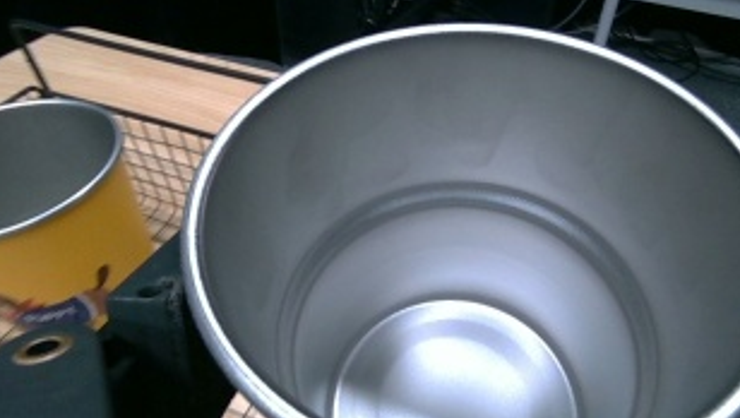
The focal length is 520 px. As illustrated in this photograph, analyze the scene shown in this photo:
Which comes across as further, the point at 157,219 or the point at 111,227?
the point at 157,219

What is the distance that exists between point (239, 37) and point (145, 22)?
0.889ft

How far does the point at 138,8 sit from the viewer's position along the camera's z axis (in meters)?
1.259

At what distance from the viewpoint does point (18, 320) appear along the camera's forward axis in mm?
226

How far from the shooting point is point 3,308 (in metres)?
0.218

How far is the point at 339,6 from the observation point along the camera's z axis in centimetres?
146.4

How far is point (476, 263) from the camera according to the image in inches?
4.69

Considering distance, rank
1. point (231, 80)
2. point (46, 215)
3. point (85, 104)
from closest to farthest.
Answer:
1. point (46, 215)
2. point (85, 104)
3. point (231, 80)

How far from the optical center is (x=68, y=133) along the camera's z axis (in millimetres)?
250

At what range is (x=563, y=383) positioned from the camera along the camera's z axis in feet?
0.356

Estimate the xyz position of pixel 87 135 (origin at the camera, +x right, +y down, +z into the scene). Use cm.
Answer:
(-12.7, -3.3, 24.8)

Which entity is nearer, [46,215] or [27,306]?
[46,215]

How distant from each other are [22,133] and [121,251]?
74mm

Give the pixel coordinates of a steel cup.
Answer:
(488, 272)

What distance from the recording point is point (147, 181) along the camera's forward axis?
0.372 meters

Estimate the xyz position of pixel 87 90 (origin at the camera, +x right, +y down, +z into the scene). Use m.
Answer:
(-0.237, -0.101, 0.463)

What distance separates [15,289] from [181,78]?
30.4 centimetres

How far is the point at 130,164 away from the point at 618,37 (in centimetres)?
185.0
